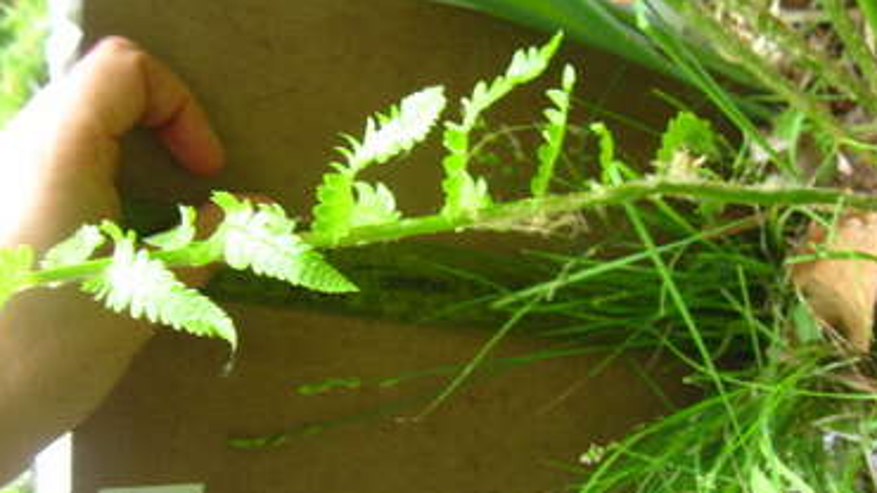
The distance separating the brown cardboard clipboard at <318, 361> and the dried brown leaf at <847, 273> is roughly 20.6 cm.
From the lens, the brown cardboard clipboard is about 48.6 cm away.
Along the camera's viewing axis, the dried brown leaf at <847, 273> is 45.4 cm out.
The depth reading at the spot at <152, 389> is 45.5 cm.
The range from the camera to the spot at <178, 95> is 43.2 cm.
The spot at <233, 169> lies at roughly 45.8 cm from the camera.
